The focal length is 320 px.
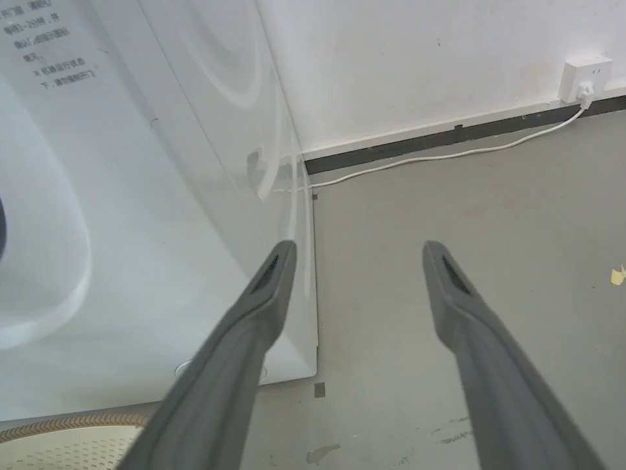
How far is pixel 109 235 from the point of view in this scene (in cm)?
24.8

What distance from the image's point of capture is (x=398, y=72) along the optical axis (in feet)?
2.157

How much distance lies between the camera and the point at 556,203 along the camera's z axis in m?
0.570

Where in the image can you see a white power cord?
(457,153)

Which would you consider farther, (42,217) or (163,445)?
(42,217)

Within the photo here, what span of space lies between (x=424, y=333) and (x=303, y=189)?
36.8 centimetres

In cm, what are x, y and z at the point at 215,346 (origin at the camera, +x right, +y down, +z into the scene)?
(-2.1, 2.5, 7.3)

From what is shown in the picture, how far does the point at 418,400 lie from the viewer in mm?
422

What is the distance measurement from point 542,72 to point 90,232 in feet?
2.846

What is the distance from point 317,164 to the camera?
81.5 cm

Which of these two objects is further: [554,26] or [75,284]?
[554,26]

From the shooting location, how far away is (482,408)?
0.064 meters

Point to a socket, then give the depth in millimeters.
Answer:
(584,78), 636 millimeters

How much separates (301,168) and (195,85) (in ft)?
1.563

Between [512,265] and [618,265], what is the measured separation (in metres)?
0.165

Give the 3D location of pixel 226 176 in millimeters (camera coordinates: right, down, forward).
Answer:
(-71, -49, 275)

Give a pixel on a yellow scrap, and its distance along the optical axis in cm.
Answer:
(617, 275), 44.8 cm

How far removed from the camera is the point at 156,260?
268 mm

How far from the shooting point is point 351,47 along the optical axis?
24.80 inches

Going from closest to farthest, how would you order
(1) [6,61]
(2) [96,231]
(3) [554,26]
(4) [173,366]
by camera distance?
(1) [6,61]
(2) [96,231]
(4) [173,366]
(3) [554,26]
